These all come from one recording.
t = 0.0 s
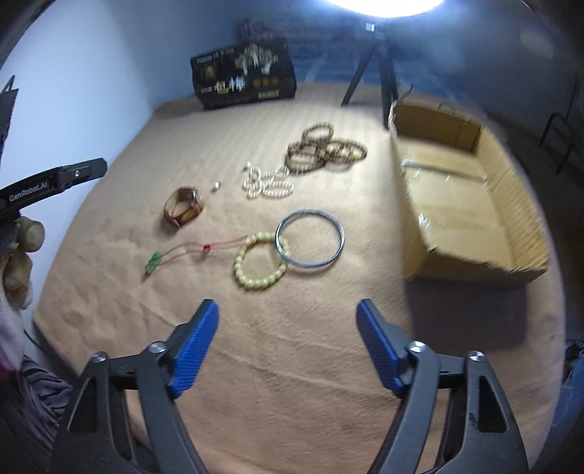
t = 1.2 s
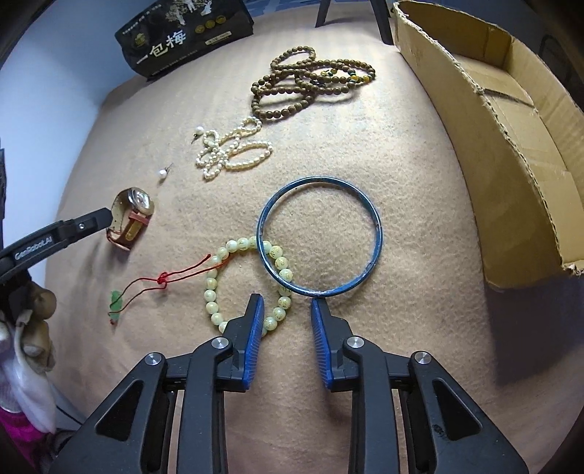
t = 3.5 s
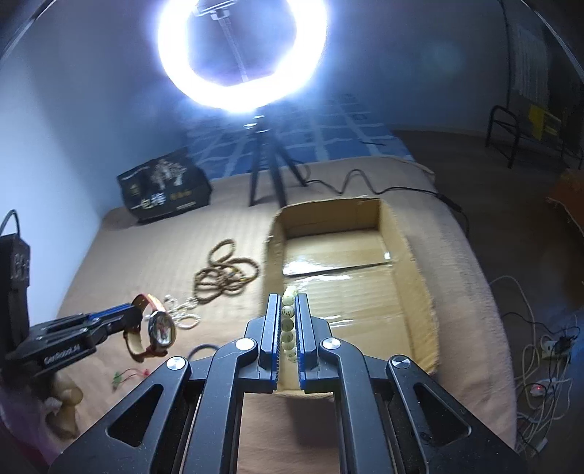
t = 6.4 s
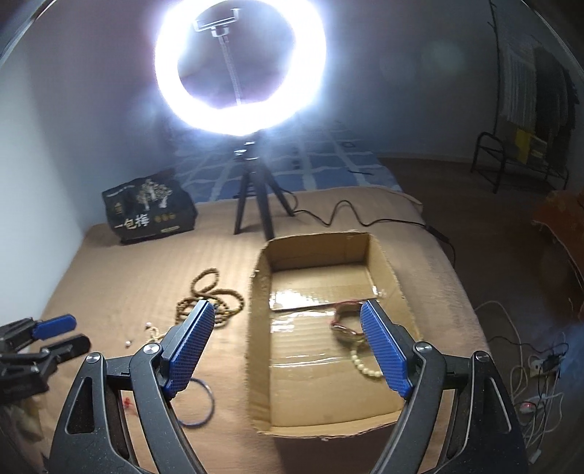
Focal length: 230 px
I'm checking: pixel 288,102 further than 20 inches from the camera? Nope.
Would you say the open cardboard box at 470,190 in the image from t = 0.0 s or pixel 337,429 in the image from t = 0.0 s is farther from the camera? The open cardboard box at 470,190 in the image from t = 0.0 s.
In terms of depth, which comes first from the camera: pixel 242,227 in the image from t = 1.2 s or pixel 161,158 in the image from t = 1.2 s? Pixel 242,227 in the image from t = 1.2 s.
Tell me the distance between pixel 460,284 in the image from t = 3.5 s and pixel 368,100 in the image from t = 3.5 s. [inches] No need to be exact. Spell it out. Sixty inches.
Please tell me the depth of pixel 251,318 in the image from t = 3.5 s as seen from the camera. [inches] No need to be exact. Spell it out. Eleven inches.
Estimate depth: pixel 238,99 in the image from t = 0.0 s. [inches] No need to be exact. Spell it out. Seventeen inches.
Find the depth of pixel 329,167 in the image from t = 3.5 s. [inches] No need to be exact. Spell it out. Twenty inches.
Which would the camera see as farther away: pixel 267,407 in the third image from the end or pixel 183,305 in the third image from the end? Pixel 183,305 in the third image from the end.
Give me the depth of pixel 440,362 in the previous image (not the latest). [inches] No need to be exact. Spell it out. Eight inches.
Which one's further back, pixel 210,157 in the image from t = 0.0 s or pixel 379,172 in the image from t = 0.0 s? Pixel 210,157 in the image from t = 0.0 s.
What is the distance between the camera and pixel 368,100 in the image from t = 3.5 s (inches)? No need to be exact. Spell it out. Fifty-one inches.
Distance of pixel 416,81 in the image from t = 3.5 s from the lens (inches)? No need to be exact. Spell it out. Forty-three inches.
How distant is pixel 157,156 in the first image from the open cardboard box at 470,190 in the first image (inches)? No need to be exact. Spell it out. Twenty-two inches.
